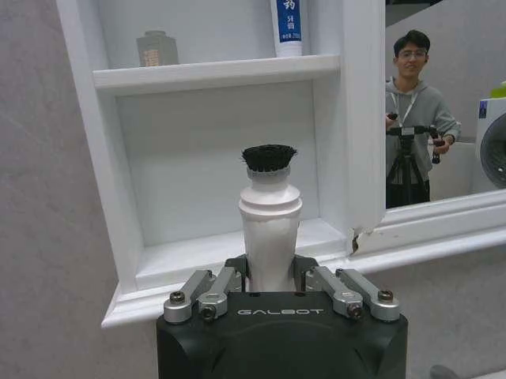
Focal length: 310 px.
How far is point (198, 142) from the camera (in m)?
0.420
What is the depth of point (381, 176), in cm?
37.1
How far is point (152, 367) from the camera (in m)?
0.478
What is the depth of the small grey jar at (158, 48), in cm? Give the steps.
Actual size ≈ 4.2 cm
Endpoints: (138, 51), (176, 46)
Size in the image = sqrt((176 - 138)^2 + (51 - 46)^2) = 38 px
Depth = focal length * actual size / size in the image = 310 * 4.2 / 38 = 34.3 cm
